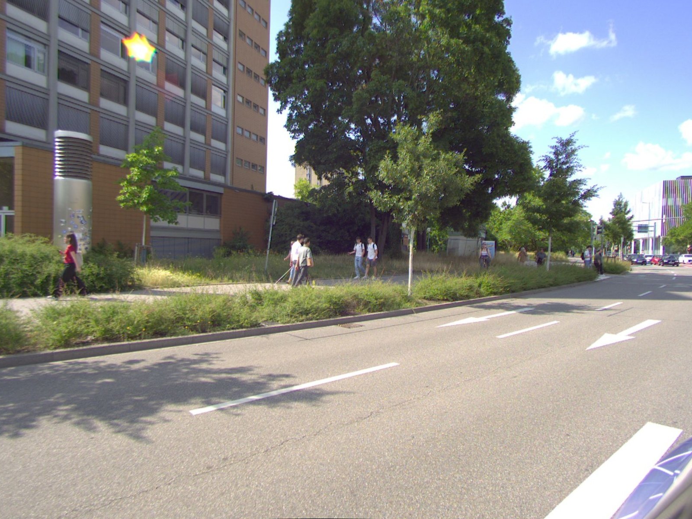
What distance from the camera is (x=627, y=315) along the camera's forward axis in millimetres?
10921

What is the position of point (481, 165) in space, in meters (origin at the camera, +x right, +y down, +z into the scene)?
(7.56, -5.09, 24.52)

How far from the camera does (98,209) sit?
64.0 feet

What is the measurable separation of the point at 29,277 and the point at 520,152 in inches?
901

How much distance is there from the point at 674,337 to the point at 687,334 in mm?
600

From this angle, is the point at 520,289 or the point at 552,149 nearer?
the point at 520,289

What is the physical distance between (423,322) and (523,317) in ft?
9.13

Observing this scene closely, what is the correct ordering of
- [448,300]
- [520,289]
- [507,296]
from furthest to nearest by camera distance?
[520,289] → [507,296] → [448,300]

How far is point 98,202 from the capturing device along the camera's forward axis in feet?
63.9

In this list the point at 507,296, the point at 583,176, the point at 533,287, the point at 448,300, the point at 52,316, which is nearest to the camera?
the point at 52,316

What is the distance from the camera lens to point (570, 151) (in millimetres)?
20398

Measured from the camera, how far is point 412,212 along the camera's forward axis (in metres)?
12.8

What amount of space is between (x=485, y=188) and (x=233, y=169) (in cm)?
3071

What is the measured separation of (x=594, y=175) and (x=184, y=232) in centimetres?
2149

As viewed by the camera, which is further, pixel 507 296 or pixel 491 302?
pixel 507 296

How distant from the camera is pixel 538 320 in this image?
33.3ft

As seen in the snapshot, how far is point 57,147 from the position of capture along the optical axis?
37.8ft

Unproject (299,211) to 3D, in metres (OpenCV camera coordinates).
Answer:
(-3.52, -3.45, 31.67)

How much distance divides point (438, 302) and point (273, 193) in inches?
987

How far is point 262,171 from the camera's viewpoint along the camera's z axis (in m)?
55.1

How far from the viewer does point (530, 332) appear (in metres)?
8.47

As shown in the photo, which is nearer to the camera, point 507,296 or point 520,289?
point 507,296

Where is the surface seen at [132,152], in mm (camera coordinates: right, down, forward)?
(-7762, -3743, 15136)
